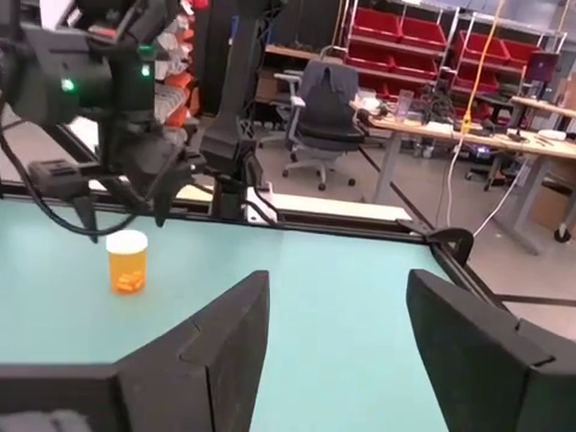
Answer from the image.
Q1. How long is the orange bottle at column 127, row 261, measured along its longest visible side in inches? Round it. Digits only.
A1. 3

